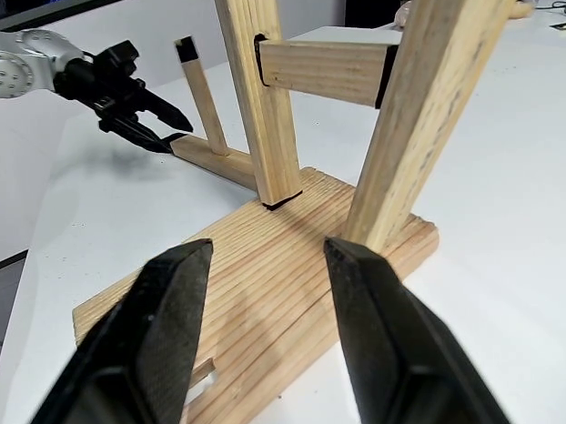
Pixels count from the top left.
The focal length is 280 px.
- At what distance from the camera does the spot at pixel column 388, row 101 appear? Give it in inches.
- 4.4 inches
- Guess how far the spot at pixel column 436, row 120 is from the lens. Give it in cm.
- 11.0 centimeters
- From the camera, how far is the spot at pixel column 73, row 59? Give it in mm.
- 329 millimeters
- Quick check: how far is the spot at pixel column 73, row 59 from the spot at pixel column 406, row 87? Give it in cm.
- 39.1 centimeters
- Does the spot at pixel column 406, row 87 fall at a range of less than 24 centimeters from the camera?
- Yep
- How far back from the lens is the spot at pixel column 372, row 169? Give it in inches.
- 5.0 inches
